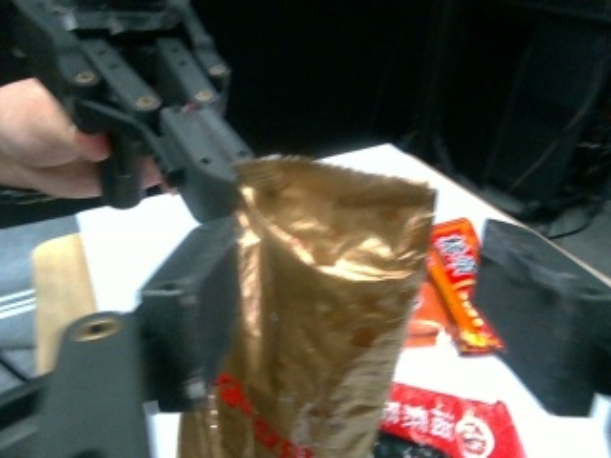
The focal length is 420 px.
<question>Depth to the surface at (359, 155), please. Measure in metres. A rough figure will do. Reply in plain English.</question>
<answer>0.69 metres or so.</answer>
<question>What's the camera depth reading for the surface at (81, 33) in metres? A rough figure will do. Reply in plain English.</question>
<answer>Depth: 0.15 metres.</answer>
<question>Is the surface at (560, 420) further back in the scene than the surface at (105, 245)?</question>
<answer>No</answer>
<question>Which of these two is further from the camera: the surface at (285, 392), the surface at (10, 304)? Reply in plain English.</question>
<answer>The surface at (10, 304), it's more distant.</answer>
